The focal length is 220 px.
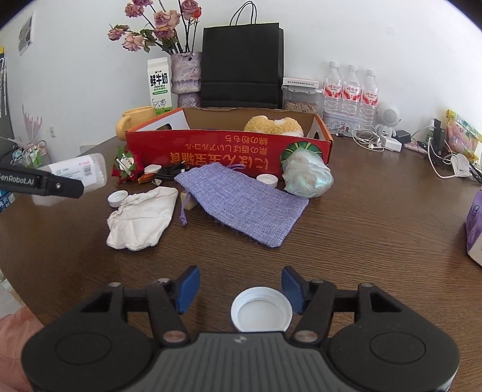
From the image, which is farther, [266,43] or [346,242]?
[266,43]

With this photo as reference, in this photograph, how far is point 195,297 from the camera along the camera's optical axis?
16.7 cm

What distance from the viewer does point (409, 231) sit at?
23.0 centimetres

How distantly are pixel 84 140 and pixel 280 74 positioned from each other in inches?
47.17

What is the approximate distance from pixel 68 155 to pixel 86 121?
405mm

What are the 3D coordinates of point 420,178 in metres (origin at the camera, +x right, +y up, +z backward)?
(0.398, 0.088, -0.376)

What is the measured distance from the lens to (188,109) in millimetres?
496

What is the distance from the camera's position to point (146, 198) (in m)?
0.261

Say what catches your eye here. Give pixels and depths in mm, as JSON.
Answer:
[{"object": "white cap", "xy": [260, 313], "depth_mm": 149}]

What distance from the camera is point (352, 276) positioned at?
0.597 ft

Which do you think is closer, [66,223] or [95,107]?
[66,223]

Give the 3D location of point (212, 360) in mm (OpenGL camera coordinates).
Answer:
(-7, -35, -47)

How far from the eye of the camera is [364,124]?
593mm

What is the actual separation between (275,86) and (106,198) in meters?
0.542

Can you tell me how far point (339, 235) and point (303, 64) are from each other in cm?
63.6

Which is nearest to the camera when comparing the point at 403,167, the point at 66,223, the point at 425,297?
the point at 425,297

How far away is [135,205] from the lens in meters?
0.252

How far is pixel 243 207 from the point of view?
25.6 cm
